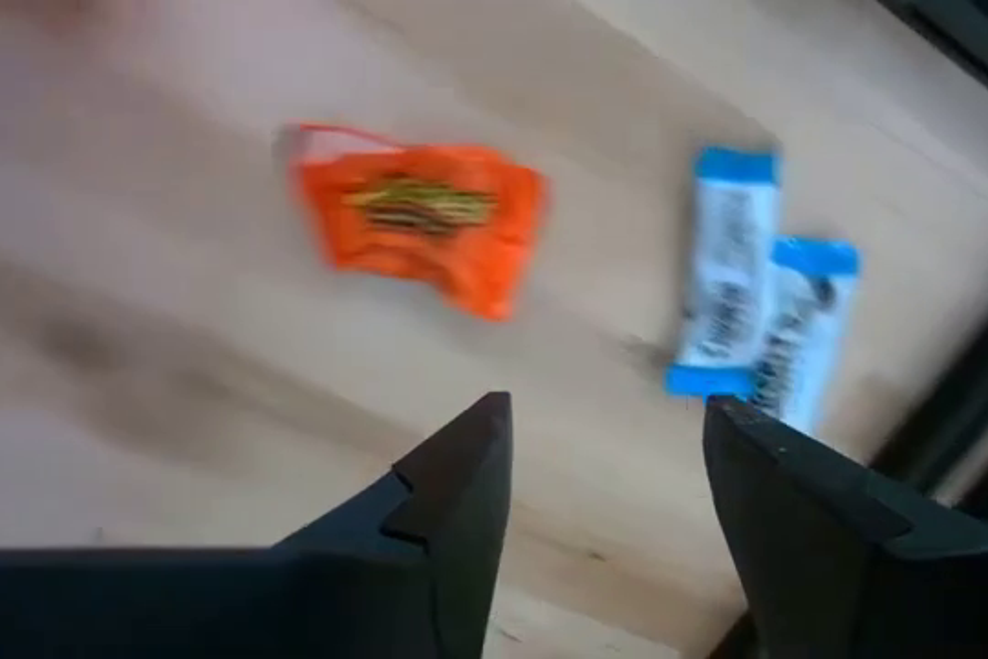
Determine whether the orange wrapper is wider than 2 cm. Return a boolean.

true

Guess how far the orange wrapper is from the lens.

19.2 cm

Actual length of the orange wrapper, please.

7.7 cm

